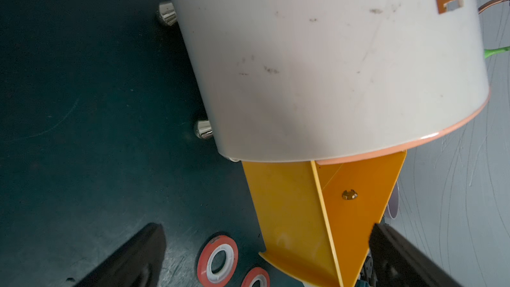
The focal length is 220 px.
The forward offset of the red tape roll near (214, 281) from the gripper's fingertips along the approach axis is 8.3 centimetres.
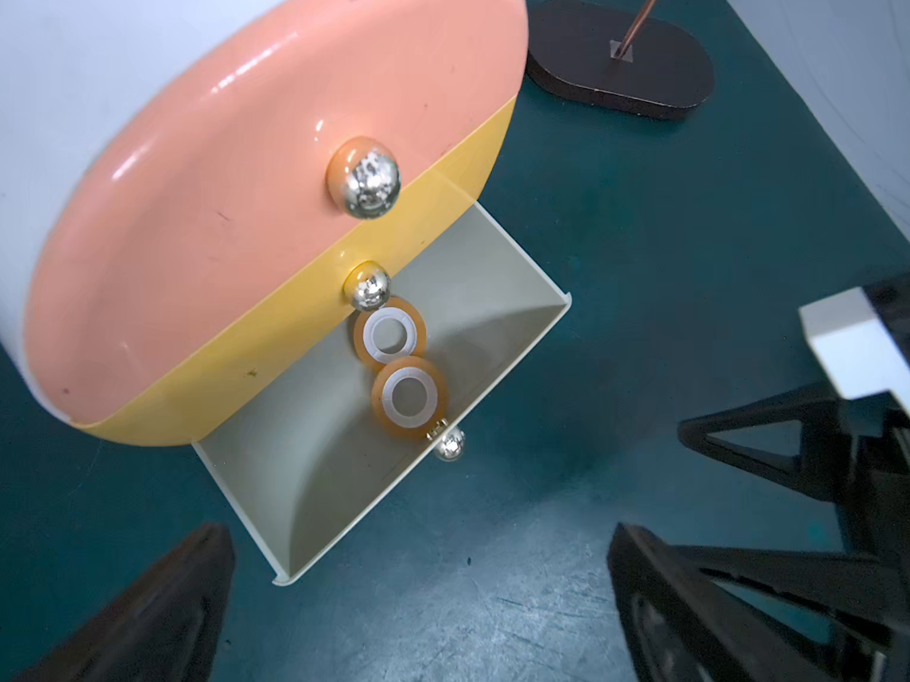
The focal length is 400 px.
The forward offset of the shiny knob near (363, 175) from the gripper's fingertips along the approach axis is 5.7 centimetres.
